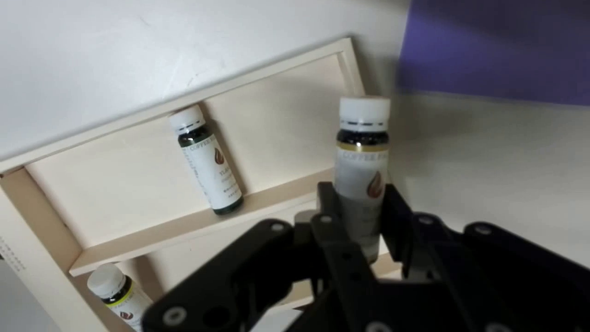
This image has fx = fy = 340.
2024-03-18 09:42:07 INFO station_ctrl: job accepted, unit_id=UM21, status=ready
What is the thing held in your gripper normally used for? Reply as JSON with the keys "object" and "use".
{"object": "bottle", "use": "holding liquid"}
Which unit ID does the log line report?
The log line reports unit ID UM21.
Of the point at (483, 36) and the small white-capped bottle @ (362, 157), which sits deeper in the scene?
the point at (483, 36)
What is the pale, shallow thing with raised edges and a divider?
A wooden tray
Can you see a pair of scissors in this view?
No, none in view.
